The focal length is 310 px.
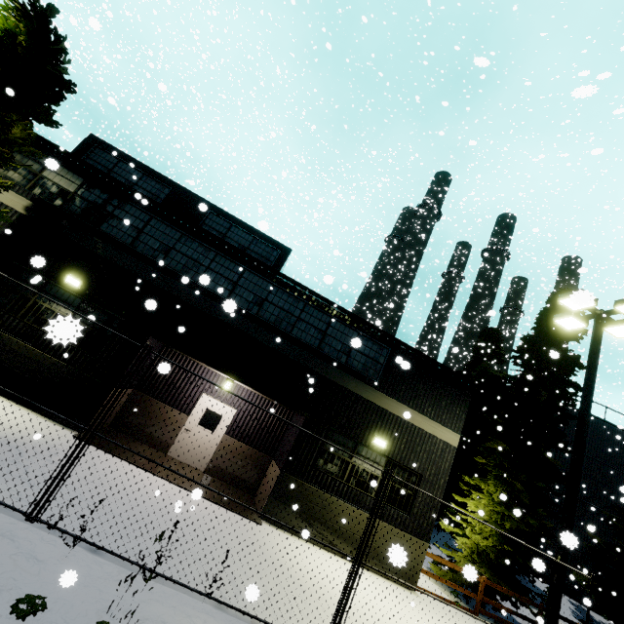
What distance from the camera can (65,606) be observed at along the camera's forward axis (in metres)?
3.78

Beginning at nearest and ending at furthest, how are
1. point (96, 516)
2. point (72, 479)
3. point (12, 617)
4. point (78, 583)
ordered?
point (12, 617)
point (78, 583)
point (96, 516)
point (72, 479)

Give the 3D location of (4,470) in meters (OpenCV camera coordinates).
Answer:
(-5.72, 2.95, 5.80)

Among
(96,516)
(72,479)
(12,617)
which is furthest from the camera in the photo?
(72,479)

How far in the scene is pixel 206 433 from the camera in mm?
12062

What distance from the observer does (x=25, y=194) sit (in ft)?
34.9

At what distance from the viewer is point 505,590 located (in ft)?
38.7

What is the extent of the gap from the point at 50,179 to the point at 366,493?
15.8 meters

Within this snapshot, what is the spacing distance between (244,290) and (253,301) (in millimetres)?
579

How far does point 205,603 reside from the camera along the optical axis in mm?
5051

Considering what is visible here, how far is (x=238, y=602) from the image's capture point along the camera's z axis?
5.50m

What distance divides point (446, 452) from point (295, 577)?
7298 mm

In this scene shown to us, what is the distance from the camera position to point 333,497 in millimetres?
10703

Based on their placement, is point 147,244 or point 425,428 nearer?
point 147,244

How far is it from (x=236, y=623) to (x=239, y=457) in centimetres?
736

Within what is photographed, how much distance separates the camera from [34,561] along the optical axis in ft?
13.8

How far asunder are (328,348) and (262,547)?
21.1 feet

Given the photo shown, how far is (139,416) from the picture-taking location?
11625 mm

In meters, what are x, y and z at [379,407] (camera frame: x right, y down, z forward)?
(2.58, 3.62, 11.87)

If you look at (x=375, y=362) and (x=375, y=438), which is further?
(x=375, y=362)

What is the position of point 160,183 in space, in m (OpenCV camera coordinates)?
(-7.36, -6.23, 15.16)

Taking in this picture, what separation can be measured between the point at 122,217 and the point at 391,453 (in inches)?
517

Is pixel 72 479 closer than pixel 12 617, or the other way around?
pixel 12 617
